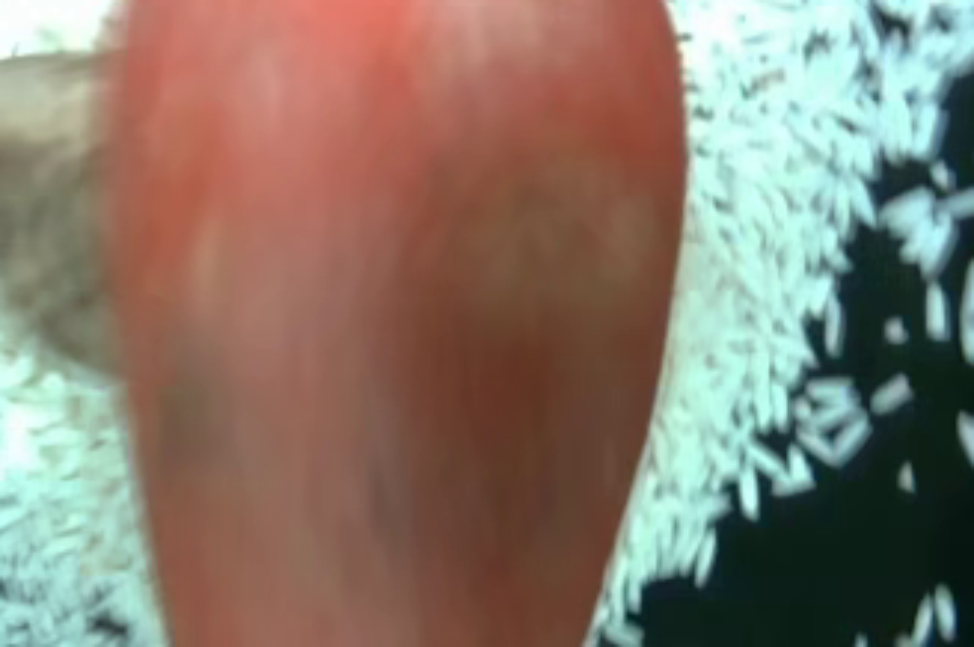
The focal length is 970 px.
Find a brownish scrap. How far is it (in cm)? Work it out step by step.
Location: (22, 194)
Edge pixels: (24, 56), (30, 338)
Apparent size = √((30 - 24)² + (338 - 56)²) = 282 px
Physical size ≈ 3.1 cm
Distance = focal length · physical size / apparent size = 970 · 3.1 / 282 = 10.7 cm
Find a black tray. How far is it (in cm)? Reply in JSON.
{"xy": [933, 565], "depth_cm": 13.2}
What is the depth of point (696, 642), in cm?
13.2
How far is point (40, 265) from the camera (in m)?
0.111
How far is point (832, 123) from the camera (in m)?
0.114
